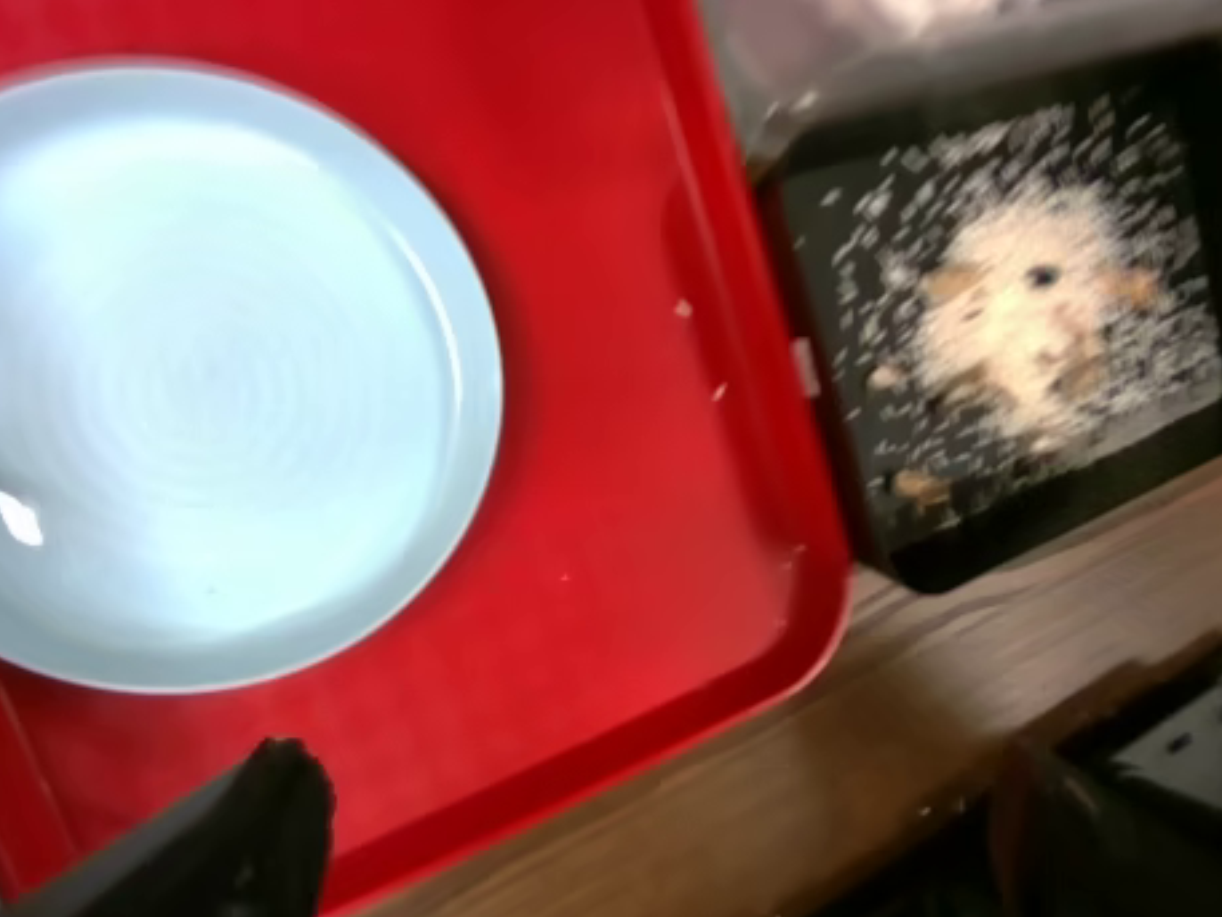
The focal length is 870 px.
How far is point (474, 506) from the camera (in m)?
0.290
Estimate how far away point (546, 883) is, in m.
0.319
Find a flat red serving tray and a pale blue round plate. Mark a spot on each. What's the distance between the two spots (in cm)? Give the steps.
Flat red serving tray: at (605, 573), depth ≈ 32.2 cm
Pale blue round plate: at (156, 370), depth ≈ 26.5 cm
Offset in the image plane ≈ 15.1 cm
Depth offset = 32.2 - 26.5 = 5.7 cm
Straight-line distance = √(offset in the image plane² + depth offset²) = √(15.1² + 5.7²) = 16.1 cm
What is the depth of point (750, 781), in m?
0.348
